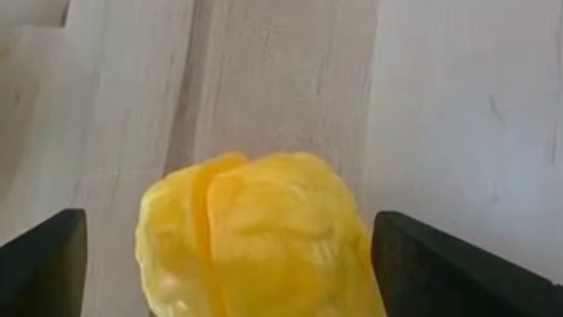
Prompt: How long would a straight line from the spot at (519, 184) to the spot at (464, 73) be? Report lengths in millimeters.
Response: 29 mm

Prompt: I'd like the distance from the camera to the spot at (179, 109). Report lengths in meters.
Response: 0.157 m

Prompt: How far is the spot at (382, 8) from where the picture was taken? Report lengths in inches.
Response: 6.1 in

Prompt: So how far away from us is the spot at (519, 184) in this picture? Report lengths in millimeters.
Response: 148 mm

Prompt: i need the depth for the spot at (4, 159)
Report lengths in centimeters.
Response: 15.9 cm

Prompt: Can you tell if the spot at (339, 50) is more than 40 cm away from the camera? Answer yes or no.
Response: no

